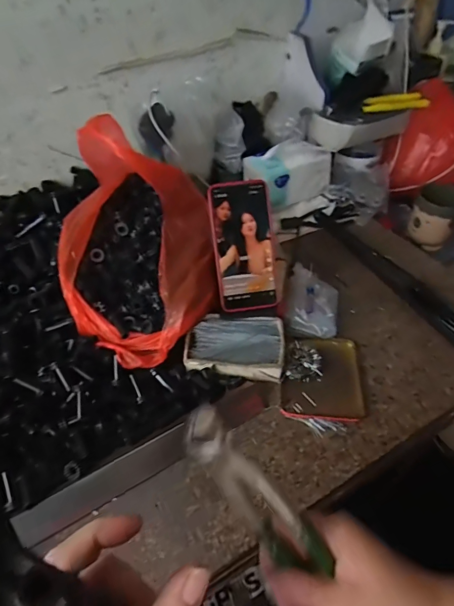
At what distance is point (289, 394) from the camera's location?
0.48m

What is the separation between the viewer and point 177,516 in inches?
15.59

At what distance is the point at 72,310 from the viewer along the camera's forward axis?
1.565 feet

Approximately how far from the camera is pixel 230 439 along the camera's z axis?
22.0cm

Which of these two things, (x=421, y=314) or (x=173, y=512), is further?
(x=421, y=314)

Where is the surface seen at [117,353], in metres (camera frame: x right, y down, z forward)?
(-0.134, 0.062, 0.467)

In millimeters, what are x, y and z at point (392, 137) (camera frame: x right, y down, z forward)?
(347, -346, 799)

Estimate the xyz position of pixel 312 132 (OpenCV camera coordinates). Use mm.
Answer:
(176, -349, 782)

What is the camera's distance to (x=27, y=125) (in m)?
0.63

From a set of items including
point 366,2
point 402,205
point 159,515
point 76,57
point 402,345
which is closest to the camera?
point 159,515

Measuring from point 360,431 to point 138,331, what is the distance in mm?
295

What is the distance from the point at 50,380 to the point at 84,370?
39 mm

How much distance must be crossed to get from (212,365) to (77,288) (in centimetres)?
19.6

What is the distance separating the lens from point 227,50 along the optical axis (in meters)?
0.73

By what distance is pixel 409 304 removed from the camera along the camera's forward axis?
0.57 meters

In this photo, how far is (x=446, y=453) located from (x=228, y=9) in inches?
50.33

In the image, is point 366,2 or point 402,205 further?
point 402,205

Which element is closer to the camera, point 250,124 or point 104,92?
point 104,92

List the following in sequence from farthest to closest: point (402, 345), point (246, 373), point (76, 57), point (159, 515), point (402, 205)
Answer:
point (402, 205)
point (76, 57)
point (402, 345)
point (246, 373)
point (159, 515)

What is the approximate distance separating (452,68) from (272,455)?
1101 mm

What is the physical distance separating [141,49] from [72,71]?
0.12 meters

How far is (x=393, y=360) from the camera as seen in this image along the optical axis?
52.3 cm

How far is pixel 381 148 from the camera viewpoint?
0.80 metres
